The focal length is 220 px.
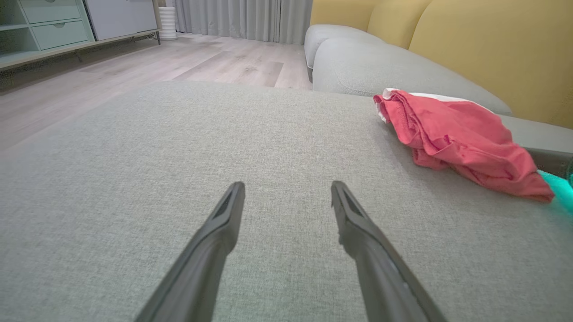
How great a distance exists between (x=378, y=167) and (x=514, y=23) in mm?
964

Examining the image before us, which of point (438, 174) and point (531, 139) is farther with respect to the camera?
point (531, 139)

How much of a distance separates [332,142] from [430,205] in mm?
117

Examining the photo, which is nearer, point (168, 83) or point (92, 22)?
point (168, 83)

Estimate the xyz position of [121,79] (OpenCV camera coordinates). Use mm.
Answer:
(-1121, -625, 1454)

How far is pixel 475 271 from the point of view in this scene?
0.506 ft

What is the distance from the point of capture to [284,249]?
158 mm

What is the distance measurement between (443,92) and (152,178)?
74.4 cm

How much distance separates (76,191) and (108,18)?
2.353 meters

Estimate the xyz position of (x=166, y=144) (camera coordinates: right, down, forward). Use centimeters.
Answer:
(-13.1, -2.9, 23.7)

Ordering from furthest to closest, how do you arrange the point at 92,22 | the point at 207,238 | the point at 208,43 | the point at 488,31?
1. the point at 208,43
2. the point at 92,22
3. the point at 488,31
4. the point at 207,238

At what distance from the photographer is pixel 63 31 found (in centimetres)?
139.1

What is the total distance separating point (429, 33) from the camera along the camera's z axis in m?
1.205

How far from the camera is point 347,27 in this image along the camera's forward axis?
2.022 metres

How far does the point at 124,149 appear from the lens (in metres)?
0.229

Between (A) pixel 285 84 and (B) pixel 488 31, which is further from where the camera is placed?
(A) pixel 285 84

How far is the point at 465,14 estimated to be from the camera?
3.073 ft

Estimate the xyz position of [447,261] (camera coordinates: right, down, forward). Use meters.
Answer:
(0.119, 0.068, 0.158)

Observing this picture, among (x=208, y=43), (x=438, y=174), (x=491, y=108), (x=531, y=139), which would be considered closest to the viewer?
(x=438, y=174)

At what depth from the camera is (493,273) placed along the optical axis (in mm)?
153

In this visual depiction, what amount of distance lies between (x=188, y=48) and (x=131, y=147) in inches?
107.21

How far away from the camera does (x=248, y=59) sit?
222.2 cm

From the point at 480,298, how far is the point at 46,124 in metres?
1.495
